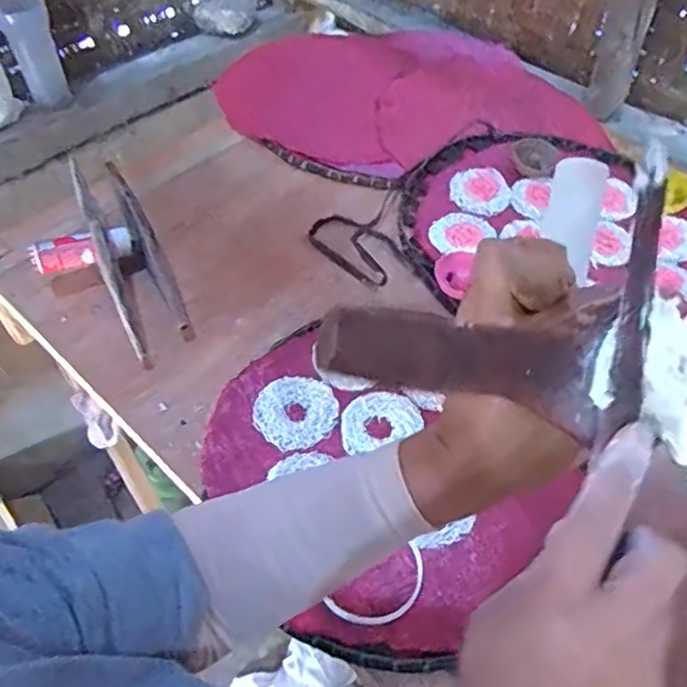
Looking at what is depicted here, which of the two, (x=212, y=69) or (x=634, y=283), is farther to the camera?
(x=212, y=69)

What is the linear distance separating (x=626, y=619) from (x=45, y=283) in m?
0.653

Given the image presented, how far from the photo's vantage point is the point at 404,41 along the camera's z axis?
103.7 cm

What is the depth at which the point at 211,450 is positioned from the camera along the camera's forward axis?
0.597 meters

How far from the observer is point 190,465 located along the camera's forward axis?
0.595 m

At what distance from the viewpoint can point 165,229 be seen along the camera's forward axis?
0.752 m

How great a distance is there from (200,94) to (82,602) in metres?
1.041

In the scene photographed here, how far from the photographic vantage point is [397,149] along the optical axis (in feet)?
2.950

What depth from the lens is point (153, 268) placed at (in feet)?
2.298

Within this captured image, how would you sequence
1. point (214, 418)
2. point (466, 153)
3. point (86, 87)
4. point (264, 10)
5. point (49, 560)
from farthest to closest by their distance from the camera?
point (264, 10), point (86, 87), point (466, 153), point (214, 418), point (49, 560)

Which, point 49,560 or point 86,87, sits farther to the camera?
point 86,87

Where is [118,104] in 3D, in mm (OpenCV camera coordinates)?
(-380, -404, 1075)

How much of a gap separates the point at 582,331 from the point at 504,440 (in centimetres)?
6.9

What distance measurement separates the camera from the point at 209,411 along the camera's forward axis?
611mm

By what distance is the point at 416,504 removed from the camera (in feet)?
1.067

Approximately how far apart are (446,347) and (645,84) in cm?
94.4

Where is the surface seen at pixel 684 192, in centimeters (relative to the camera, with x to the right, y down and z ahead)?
(42.3, -18.7, 78.9)

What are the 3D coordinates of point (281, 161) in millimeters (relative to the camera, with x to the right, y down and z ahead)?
(-82, -240, 837)

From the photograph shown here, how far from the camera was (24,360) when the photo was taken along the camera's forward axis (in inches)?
45.70

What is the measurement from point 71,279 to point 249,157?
0.281 metres

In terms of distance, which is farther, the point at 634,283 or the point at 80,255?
the point at 80,255

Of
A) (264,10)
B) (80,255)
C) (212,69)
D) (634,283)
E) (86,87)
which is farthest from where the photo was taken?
(264,10)

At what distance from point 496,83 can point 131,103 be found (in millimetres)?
608
